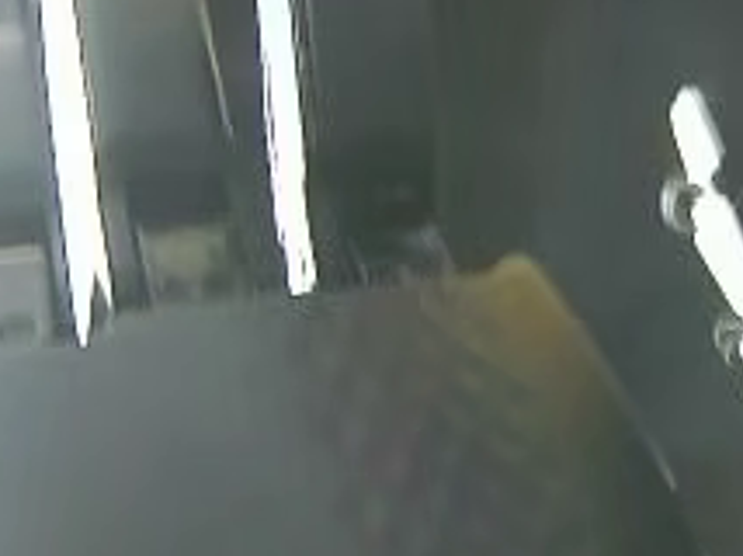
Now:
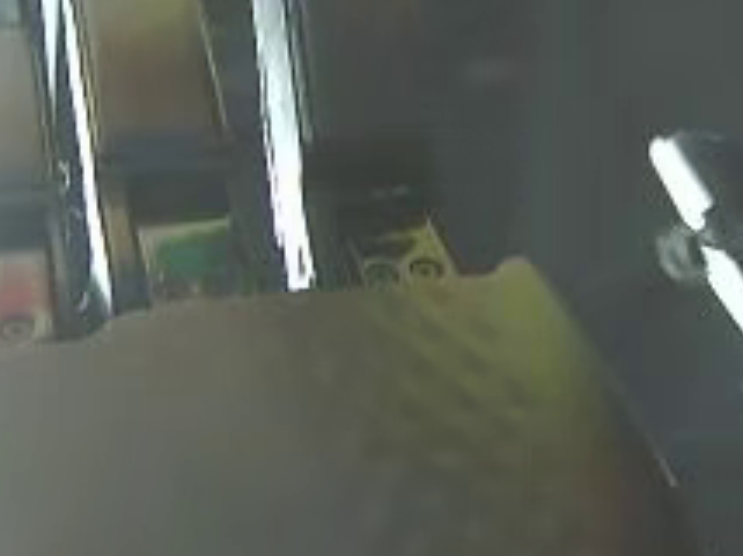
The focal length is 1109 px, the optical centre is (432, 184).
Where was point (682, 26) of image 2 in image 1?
[699, 74]
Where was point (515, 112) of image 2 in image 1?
[544, 136]
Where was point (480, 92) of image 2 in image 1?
[515, 114]
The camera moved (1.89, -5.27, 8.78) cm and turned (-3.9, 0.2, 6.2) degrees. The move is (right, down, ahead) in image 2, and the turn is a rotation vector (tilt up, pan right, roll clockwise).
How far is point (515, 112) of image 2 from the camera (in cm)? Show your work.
In image 1: (544, 136)
Lens distortion: small
Corrected for the turn = (544, 136) rotated by (3.9, -0.2, -6.2) degrees = (531, 49)
Parallax in y = 49 - 112 = -63 px
Pixels from centre = 49 - 184 = -135 px
Depth = (focal length × move down - pixels from centre × move ahead) / parallax = (1109 × (-5.27) - (-135) × 8.78) / (-63) = (-5844.43 - (-1185.3)) / (-63) = -4659.13 / (-63) = 74.0 cm
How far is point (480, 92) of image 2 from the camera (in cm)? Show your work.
In image 1: (515, 114)
Lens distortion: small
Corrected for the turn = (515, 114) rotated by (3.9, -0.2, -6.2) degrees = (499, 30)
Parallax in y = 30 - 92 = -62 px
Pixels from centre = 30 - 184 = -154 px
Depth = (focal length × move down - pixels from centre × move ahead) / parallax = (1109 × (-5.27) - (-154) × 8.78) / (-62) = (-5844.43 - (-1352.12)) / (-62) = -4492.31 / (-62) = 72.5 cm
